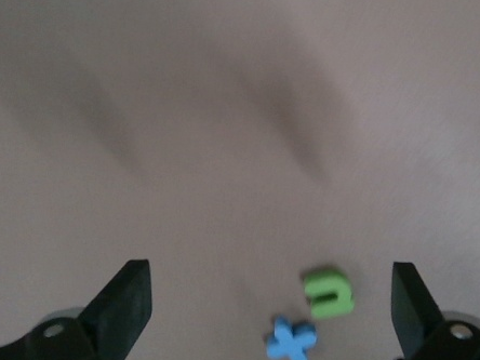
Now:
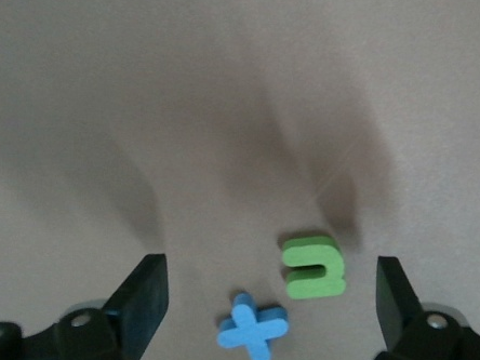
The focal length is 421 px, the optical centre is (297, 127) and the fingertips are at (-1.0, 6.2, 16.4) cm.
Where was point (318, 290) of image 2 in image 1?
[333, 311]
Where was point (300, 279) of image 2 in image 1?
[319, 304]
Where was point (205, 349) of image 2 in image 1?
out of view
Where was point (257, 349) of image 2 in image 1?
[297, 357]
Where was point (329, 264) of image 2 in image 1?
[339, 291]
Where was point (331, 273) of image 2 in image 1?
[341, 298]
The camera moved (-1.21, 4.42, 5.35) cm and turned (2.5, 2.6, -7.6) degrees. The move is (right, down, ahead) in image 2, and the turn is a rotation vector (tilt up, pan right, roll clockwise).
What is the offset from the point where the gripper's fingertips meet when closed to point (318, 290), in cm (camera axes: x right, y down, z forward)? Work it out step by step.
In image 1: (333, 311)
Lens distortion: small
Without the rotation = (333, 311) rotated by (-2.5, -2.6, 7.6) degrees = (288, 335)
Parallax in y = 335 - 290 = 45 px
Pixels from centre = 335 - 127 = 208 px
Depth = (focal length * move down - pixels from centre * move ahead) / parallax = (421 * 4.42 - 208 * 5.35) / 45 = (1860.82 - 1112.8) / 45 = 748.02 / 45 = 16.6 cm
Right of the camera = (x - centre x) * depth / focal length = (318 - 297) * 16.6 / 421 = 0.8 cm
Down from the camera = (y - centre y) * depth / focal length = (290 - 127) * 16.6 / 421 = 6.4 cm
From the fingertips = (right, down, depth) - fingertips = (0.8, 6.4, 16.6) - (-1.0, 6.2, 16.4) = (1.8, 0.2, 0.2) cm
Would closing now pinch that exact spot? yes
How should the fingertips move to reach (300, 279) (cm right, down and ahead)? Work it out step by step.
In image 1: (319, 304)
Lens distortion: small
Without the rotation = (319, 304) rotated by (-2.5, -2.6, 7.6) degrees = (275, 326)
Parallax in y = 326 - 279 = 47 px
Pixels from centre = 326 - 127 = 199 px
Depth = (focal length * move down - pixels from centre * move ahead) / parallax = (421 * 4.42 - 199 * 5.35) / 47 = (1860.82 - 1064.65) / 47 = 796.17 / 47 = 16.9 cm
Right of the camera = (x - centre x) * depth / focal length = (300 - 297) * 16.9 / 421 = 0.1 cm
Down from the camera = (y - centre y) * depth / focal length = (279 - 127) * 16.9 / 421 = 6.1 cm
From the fingertips = (right, down, depth) - fingertips = (0.1, 6.1, 16.9) - (-1.0, 6.2, 16.4) = (1.1, -0.1, 0.5) cm
Would closing now pinch that exact spot? maybe
